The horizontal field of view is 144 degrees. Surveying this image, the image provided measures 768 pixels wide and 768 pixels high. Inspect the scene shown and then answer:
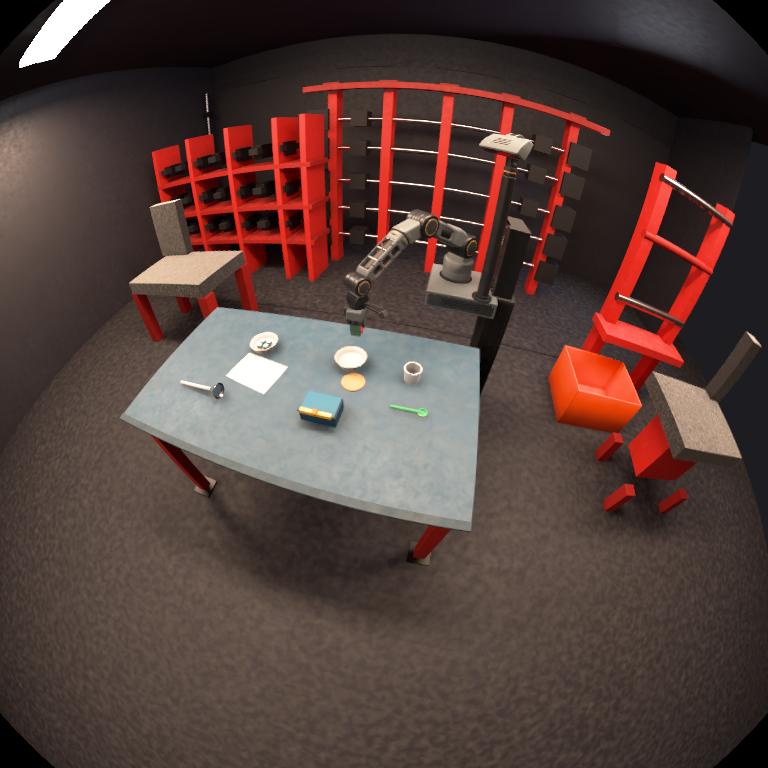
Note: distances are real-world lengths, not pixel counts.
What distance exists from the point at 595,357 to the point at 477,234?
113.29 inches

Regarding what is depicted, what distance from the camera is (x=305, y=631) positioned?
42.77 inches

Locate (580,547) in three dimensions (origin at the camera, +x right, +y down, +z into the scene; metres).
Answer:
(1.173, 0.976, 1.372)

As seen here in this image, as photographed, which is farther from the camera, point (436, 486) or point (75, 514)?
point (75, 514)

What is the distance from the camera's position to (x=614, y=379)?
2112mm

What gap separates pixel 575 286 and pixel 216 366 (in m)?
4.587

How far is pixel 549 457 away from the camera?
5.961 feet

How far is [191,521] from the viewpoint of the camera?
1.401 meters

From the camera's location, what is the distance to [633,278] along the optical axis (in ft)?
5.304

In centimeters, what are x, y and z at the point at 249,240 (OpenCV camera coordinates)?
(-154.3, -164.6, 299.8)

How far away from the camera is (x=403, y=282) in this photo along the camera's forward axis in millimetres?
3299

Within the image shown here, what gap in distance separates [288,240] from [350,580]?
3.129 metres

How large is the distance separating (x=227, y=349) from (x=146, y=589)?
4.799 ft

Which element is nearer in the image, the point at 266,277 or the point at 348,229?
the point at 266,277

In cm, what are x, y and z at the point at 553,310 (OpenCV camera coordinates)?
(200.2, -86.8, 314.9)

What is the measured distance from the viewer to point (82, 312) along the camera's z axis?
2333 millimetres

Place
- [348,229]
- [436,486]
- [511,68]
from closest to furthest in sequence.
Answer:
[436,486], [511,68], [348,229]

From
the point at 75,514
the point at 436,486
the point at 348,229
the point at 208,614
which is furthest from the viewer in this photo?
the point at 348,229

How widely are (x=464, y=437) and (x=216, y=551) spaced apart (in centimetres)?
142.5

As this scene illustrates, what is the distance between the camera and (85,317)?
2.397m

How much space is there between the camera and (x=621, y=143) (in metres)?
2.326

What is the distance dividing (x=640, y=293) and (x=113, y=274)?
7455 millimetres

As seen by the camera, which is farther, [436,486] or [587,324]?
[587,324]
